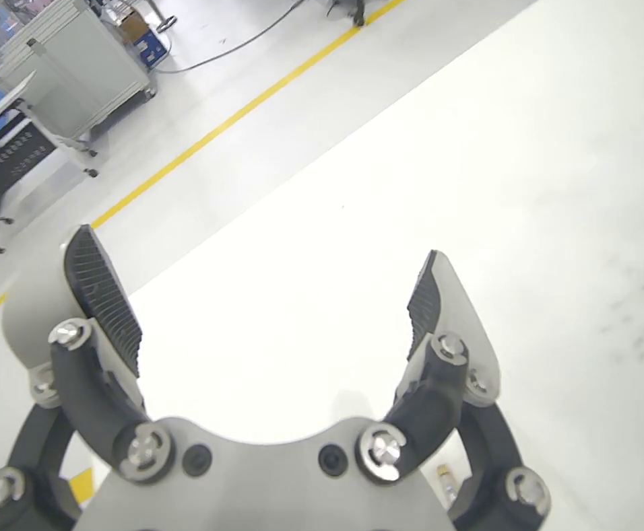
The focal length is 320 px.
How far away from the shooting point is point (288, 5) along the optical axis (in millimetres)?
2404

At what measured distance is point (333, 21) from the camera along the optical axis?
6.632 feet

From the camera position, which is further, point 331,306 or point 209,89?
point 209,89

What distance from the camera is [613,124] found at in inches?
13.75

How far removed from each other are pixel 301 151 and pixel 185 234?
720 mm

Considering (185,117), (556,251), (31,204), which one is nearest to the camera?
(556,251)

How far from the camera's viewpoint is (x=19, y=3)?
5.741 feet

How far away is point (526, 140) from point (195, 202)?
62.46 inches

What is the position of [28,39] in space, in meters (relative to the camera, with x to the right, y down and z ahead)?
(-2.134, -1.657, 1.844)

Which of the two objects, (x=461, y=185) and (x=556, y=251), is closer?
(x=556, y=251)

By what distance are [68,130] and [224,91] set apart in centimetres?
155.1

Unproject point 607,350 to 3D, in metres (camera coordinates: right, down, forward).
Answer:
(0.220, 0.066, 0.271)

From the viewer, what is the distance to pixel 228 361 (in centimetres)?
36.1

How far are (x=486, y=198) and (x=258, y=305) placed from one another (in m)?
0.28

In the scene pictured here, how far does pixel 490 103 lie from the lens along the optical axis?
40.9 cm

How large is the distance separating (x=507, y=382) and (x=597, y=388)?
0.06 metres

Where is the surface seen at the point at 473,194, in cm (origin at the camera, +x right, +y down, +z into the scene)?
(16.1, -7.7, 36.4)

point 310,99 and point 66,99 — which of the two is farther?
point 66,99

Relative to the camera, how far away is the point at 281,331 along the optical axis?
0.36m

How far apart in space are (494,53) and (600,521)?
20.24 inches

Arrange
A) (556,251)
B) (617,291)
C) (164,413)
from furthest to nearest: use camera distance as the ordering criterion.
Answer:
(164,413), (556,251), (617,291)

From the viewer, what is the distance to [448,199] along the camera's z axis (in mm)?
370

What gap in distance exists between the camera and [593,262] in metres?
0.30
